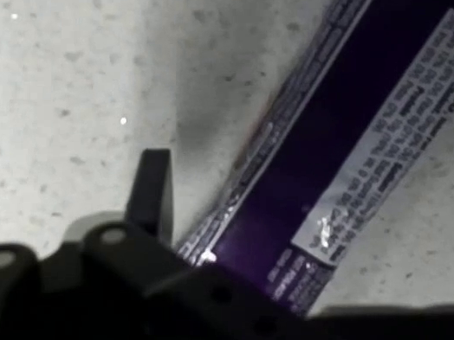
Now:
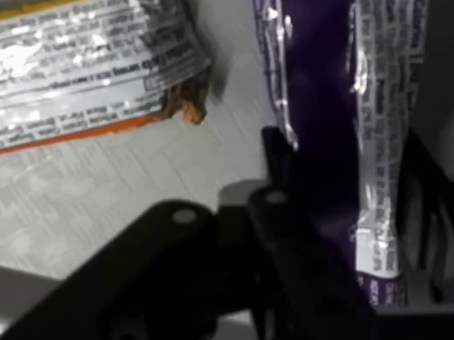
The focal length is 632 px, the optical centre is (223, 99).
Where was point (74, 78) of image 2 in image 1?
out of view
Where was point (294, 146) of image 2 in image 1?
moved
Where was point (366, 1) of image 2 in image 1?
moved
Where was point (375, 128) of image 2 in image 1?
moved
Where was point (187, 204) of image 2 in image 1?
on the gripper
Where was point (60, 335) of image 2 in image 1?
on the gripper
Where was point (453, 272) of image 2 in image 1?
on the gripper
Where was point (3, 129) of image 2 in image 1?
out of view
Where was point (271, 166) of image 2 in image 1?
on the gripper
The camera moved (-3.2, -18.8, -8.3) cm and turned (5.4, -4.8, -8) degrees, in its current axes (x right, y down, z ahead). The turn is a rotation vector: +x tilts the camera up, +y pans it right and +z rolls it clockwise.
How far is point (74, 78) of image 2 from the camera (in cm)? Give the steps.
Match in image 1: out of view, so can't triangulate
Estimated depth ≈ 16.8 cm
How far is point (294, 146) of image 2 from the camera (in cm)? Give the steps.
Match in image 1: it moved, so can't triangulate
Estimated depth ≈ 14.9 cm
